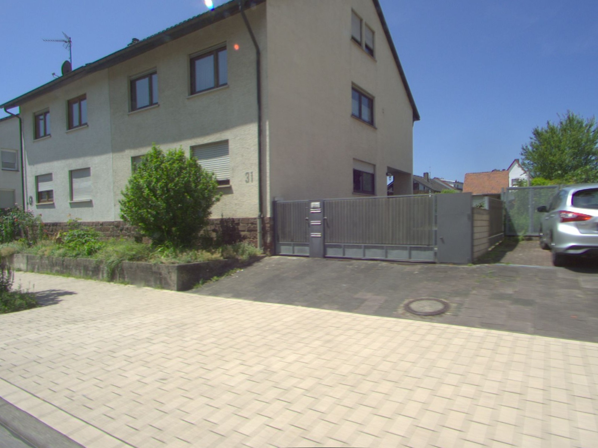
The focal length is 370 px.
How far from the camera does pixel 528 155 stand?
2715cm

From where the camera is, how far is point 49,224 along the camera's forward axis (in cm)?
1803

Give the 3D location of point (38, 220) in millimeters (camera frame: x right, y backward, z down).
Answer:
(-10466, -15521, -137)

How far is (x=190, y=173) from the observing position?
9.65m

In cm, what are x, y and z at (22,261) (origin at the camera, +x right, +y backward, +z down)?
(-916, -1283, 120)

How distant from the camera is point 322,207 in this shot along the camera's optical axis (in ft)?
30.4

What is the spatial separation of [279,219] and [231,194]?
189cm

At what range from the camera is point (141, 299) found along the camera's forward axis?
7363 millimetres

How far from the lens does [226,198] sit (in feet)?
36.7

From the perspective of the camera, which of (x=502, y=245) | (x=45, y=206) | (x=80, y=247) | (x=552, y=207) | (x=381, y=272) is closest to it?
(x=381, y=272)

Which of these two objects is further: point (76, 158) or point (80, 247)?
point (76, 158)

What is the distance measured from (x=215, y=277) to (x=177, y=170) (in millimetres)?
2868

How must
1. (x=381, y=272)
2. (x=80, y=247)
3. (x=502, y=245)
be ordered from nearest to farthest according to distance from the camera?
(x=381, y=272)
(x=502, y=245)
(x=80, y=247)

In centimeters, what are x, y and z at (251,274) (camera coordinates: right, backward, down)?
(-111, -871, 114)

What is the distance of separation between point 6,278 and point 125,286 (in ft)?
6.94

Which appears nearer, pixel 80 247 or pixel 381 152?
pixel 80 247

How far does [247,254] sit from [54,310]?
4.15m

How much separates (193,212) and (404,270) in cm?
553

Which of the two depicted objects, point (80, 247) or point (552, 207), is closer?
point (552, 207)

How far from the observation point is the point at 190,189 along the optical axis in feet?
31.0

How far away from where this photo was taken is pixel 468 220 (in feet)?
23.8

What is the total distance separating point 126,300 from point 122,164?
869 cm

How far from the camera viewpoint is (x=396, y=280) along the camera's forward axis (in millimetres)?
6939
